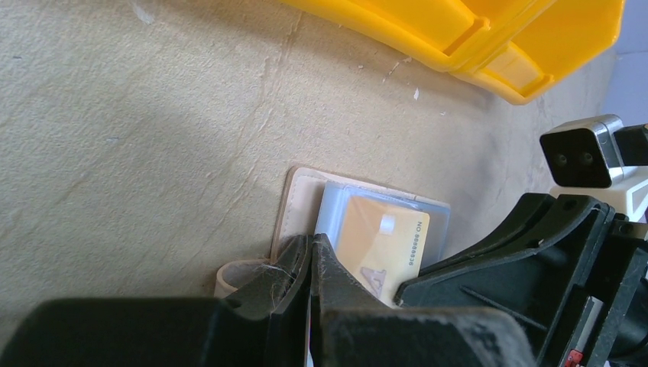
finger-to-tan credit card located at (385, 240) gap (mm)	49
